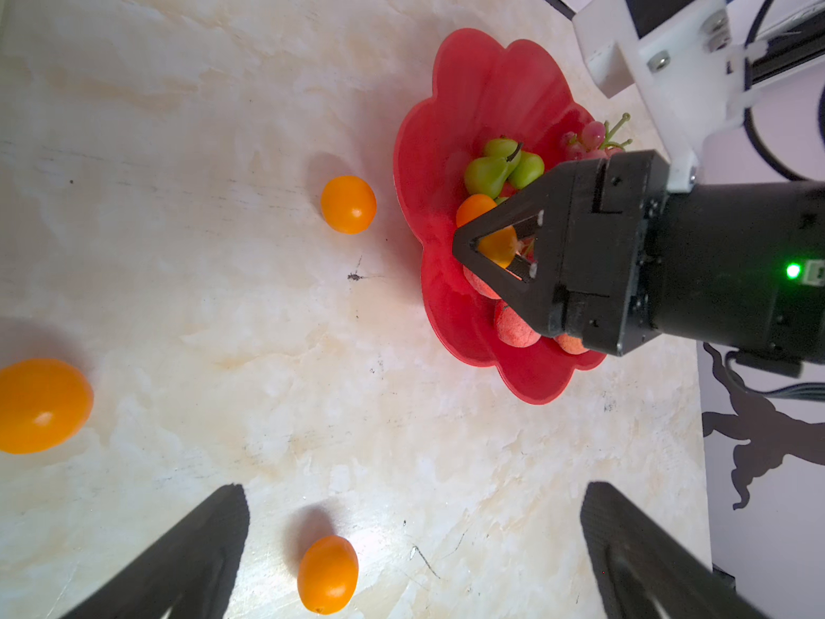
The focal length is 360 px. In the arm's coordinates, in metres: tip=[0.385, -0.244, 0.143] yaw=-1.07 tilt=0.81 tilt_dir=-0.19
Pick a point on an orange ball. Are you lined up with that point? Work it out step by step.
Orange ball: pixel (29, 407)
Going straight down, the gripper lands at: (280, 427)
Gap right in the image ≈ -0.095 m
Gap up in the image ≈ 0.021 m
Image right, in the arm's axes = (cos(yaw), sin(yaw)) = (cos(-1.07), sin(-1.07)) = (0.480, -0.877)
Image up, in the arm's axes = (-sin(yaw), cos(yaw)) = (0.877, 0.480)
Move = gap right * image right + gap up * image up = -0.095 * (0.480, -0.877) + 0.021 * (0.877, 0.480) = (-0.027, 0.093) m
Goal = tip + move = (0.385, -0.244) + (-0.027, 0.093) = (0.358, -0.151) m
Length of the move = sqrt((-0.027)^2 + 0.093^2) = 0.097 m
Lined up (within 0.02 m)? 0.097 >= 0.02, so no
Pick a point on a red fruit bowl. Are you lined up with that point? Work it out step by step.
Red fruit bowl: pixel (500, 91)
Going straight down, the gripper lands at: (280, 427)
Gap right in the image ≈ 0.148 m
Gap up in the image ≈ 0.229 m
Image right, in the arm's axes = (cos(yaw), sin(yaw)) = (cos(-1.07), sin(-1.07)) = (0.480, -0.877)
Image up, in the arm's axes = (-sin(yaw), cos(yaw)) = (0.877, 0.480)
Move = gap right * image right + gap up * image up = 0.148 * (0.480, -0.877) + 0.229 * (0.877, 0.480) = (0.272, -0.020) m
Goal = tip + move = (0.385, -0.244) + (0.272, -0.020) = (0.657, -0.264) m
Length of the move = sqrt(0.272^2 + (-0.020)^2) = 0.273 m
Lined up (within 0.02 m)? 0.273 >= 0.02, so no
